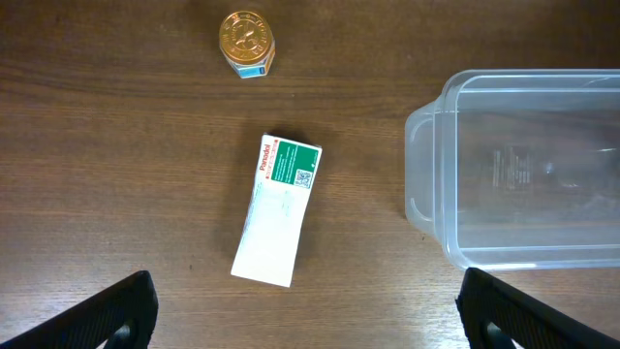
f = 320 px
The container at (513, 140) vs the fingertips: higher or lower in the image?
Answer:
Higher
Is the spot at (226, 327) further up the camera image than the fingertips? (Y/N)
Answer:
N
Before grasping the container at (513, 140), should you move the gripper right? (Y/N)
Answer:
Y
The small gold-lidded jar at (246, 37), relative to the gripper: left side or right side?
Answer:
Left
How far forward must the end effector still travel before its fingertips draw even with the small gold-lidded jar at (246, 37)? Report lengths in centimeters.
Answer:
18.7 centimeters
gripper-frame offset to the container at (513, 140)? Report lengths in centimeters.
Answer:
Right 20.1 centimeters, down 3.3 centimeters, forward 22.3 centimeters
